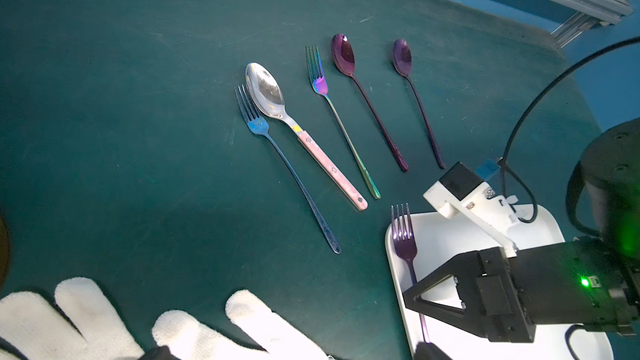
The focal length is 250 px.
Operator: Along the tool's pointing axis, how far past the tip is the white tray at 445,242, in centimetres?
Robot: Along the tool axis, the white tray at 445,242 sits beyond the tool tip by 19.9 cm.
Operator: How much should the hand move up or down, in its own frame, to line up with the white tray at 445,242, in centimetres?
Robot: The TCP, moving up or down in the tool frame to center on the white tray at 445,242, needs to go 9.9 cm down.
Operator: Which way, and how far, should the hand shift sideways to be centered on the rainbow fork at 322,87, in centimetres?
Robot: The left/right displacement of the rainbow fork at 322,87 relative to the tool tip is 3.9 cm right.
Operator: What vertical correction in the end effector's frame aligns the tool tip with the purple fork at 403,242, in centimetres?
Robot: The TCP, moving up or down in the gripper's frame to center on the purple fork at 403,242, needs to go 8.5 cm down.
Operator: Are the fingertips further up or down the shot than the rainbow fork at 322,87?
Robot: The fingertips are further down in the shot.
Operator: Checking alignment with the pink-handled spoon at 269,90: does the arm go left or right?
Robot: Compared with the jaws, the pink-handled spoon at 269,90 is off to the left.
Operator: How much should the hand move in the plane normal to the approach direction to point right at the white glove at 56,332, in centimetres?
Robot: To line the gripper up with the white glove at 56,332 in its own frame, it should move 18.0 cm left and 8.0 cm down.
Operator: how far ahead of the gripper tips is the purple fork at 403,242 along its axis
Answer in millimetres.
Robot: Counting only the direction the gripper points, the purple fork at 403,242 is ahead of the jaw tips by 180 mm.
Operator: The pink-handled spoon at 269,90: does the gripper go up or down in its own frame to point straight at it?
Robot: In the gripper frame, pointing straight at the pink-handled spoon at 269,90 requires the gripper to move up.
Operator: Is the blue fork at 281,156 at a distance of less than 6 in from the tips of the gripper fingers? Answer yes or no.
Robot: no
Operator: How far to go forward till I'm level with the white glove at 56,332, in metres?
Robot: Moving straight along its axis, the tool tip reaches the level of the white glove at 56,332 after 0.065 m.
